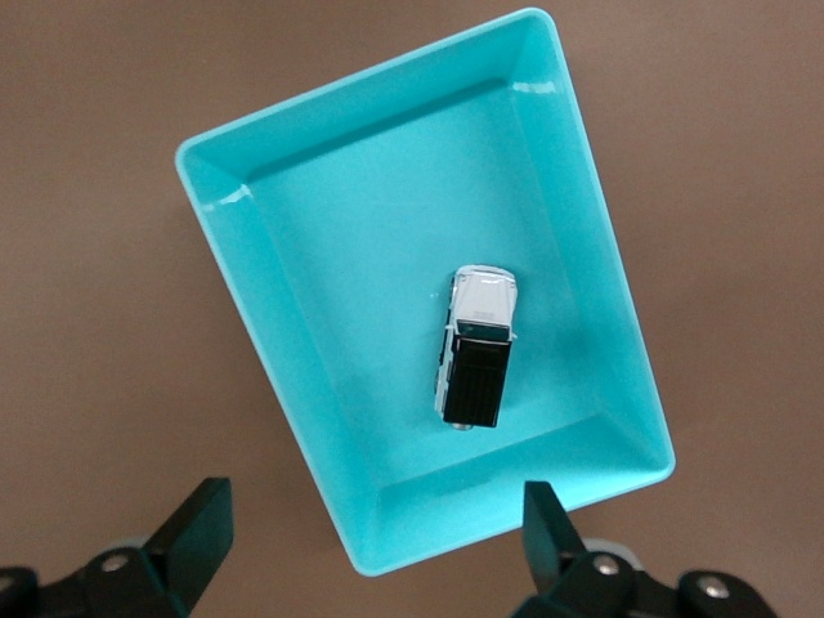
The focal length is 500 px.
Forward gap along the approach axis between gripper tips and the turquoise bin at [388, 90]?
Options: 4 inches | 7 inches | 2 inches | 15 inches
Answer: 7 inches
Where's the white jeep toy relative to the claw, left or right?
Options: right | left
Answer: right
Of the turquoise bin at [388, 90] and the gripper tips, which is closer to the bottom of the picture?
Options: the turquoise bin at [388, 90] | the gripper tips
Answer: the gripper tips
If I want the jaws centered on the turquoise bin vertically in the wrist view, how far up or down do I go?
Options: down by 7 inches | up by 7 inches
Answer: up by 7 inches
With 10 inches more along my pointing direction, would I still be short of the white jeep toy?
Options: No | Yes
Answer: No
